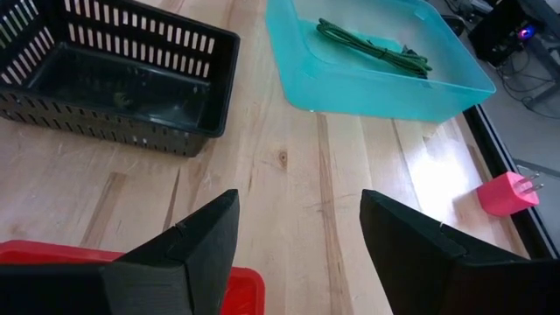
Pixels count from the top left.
### TCP to the red basket at (x=20, y=252), side/vertical/depth components? (in inches) Number only. Positive means right and up and forward.
-4.5, -0.8, -0.1

### if the hand moves 3 inches straight ahead, does it still fall short of the pink plug
Yes.

### Compute the left/right, up/down and forward/back components of the move to the teal bin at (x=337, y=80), in the hand frame. (in inches) Number only. Use signs: + is right and up and forward.
1.8, 1.1, 7.0

### I want to know how far the black basket at (x=117, y=69) is from the camera. (in inches) Number only.
9.7

